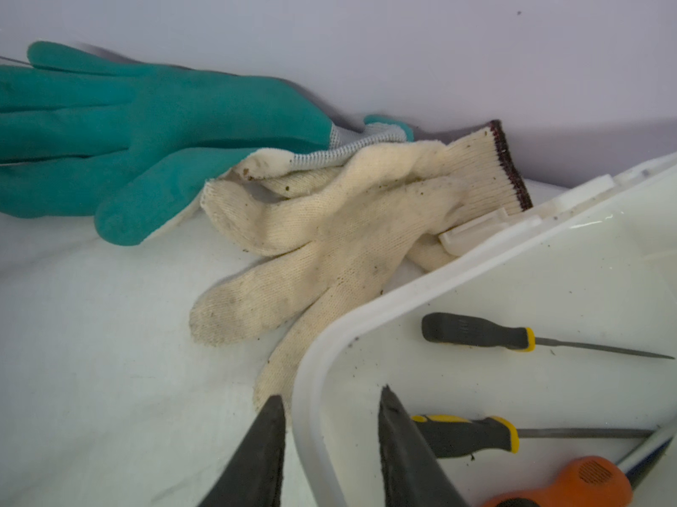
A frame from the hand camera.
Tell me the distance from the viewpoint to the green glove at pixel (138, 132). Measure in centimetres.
14.3 cm
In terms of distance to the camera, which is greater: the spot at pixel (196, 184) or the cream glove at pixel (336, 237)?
The cream glove at pixel (336, 237)
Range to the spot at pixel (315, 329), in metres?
0.149 m
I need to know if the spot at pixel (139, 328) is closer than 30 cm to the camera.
Yep
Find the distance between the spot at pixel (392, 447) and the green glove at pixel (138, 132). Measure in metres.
0.173 m
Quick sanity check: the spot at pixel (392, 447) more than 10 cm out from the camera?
Nope
